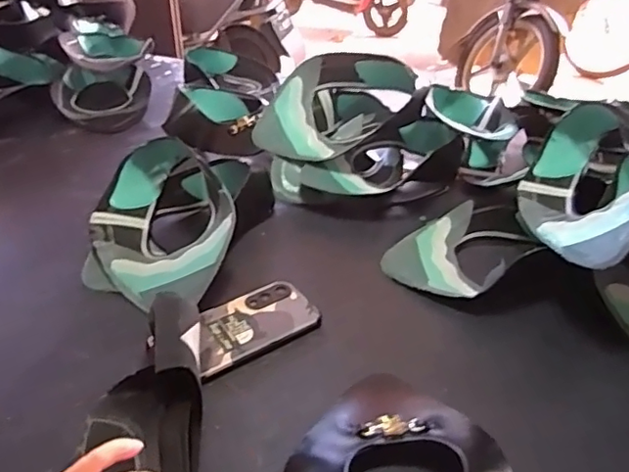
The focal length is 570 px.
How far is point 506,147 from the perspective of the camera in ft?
3.03

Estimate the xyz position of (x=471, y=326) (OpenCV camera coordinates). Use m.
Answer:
(0.163, 0.094, 0.585)

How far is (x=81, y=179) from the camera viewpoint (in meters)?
0.83

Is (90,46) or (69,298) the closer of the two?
(69,298)

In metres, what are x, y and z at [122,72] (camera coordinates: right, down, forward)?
(-0.360, -0.306, 1.077)

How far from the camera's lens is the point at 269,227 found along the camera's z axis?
73.0 cm

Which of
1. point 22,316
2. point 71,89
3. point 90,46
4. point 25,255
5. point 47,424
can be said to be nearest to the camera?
point 47,424

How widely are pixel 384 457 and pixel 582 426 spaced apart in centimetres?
17.3

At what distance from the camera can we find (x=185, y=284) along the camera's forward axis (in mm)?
594

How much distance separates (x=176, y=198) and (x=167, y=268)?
15.9cm

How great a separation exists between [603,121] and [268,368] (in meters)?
0.52

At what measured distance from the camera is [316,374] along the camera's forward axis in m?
0.53

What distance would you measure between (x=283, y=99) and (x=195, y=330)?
0.43 meters

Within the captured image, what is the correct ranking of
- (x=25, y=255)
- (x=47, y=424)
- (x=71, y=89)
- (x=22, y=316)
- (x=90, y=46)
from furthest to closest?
(x=90, y=46) → (x=71, y=89) → (x=25, y=255) → (x=22, y=316) → (x=47, y=424)

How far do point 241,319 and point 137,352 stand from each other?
103 mm

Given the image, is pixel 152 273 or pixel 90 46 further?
pixel 90 46

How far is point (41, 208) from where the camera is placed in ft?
2.50

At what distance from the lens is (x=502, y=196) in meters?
0.73

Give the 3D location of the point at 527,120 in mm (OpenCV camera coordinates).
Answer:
(315, -170, 826)

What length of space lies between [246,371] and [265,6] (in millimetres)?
2411

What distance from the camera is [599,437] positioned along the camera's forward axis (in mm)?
465

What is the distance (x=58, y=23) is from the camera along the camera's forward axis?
1.09m

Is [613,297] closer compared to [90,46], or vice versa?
[613,297]
